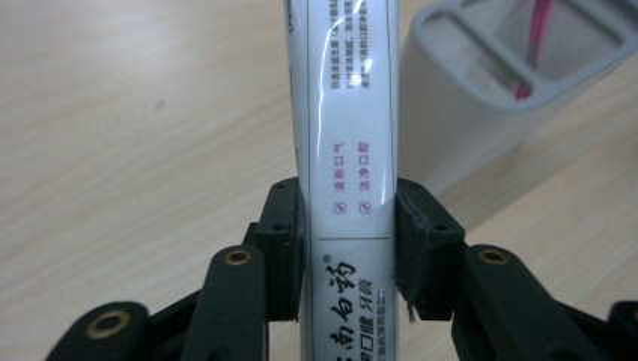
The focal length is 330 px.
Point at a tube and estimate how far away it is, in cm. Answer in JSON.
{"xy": [342, 32], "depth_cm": 9.1}
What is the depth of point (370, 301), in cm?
9.0
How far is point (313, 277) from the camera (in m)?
0.090
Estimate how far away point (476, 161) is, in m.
0.227
